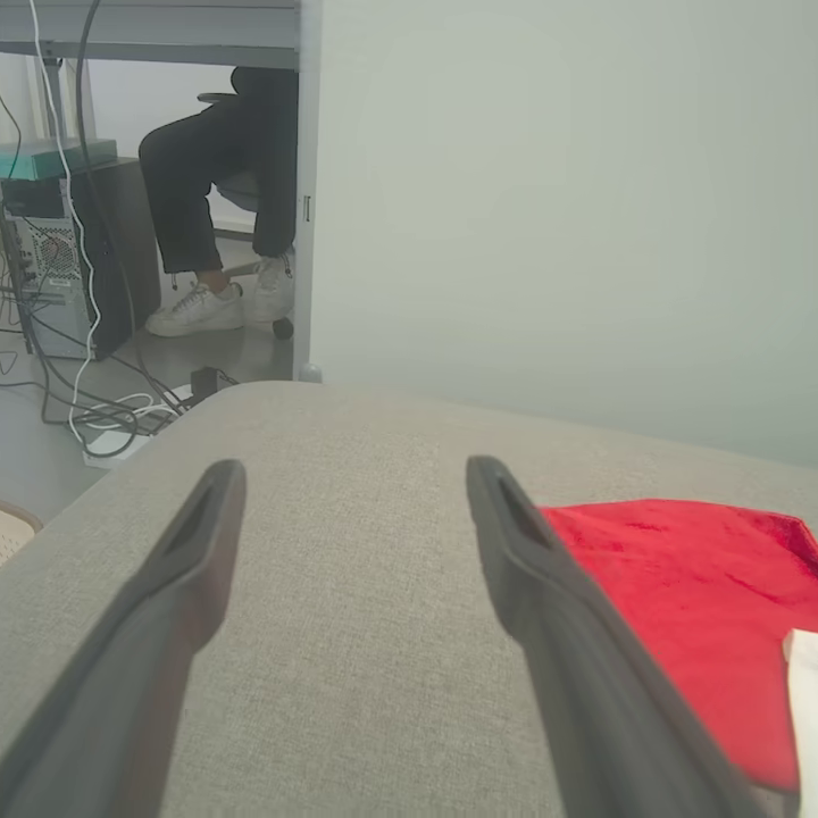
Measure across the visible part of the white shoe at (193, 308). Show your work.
Actual size: about 28.1 cm
Endpoints: (151, 314), (241, 302)
Apparent size = sqrt((241 - 151)^2 + (314 - 302)^2) = 91 px
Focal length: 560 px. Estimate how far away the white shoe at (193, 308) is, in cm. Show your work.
Depth = focal length * actual size / apparent size = 560 * 28.1 / 91 = 172.9 cm
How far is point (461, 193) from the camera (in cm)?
75.1
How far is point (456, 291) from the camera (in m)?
0.817
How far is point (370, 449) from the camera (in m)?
0.464
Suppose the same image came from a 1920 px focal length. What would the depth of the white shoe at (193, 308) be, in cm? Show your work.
Depth = focal length * actual size / apparent size = 1920 * 28.1 / 91 = 592.9 cm
